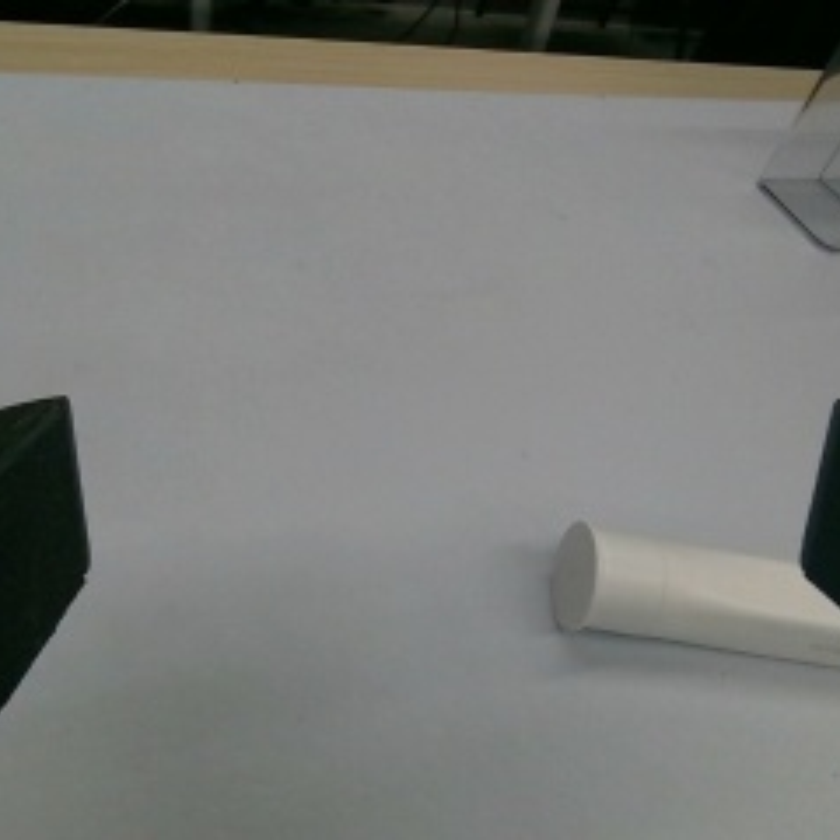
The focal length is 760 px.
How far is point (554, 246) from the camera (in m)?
0.32
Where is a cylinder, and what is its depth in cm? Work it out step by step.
Position in the image: (705, 593)
Endpoints: (713, 648), (726, 551)
Apparent size = √((726 - 713)² + (648 - 551)²) = 98 px
Actual size ≈ 2.5 cm
Depth = focal length · actual size / apparent size = 760 · 2.5 / 98 = 19.4 cm
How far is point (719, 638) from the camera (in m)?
0.19
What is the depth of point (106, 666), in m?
0.17
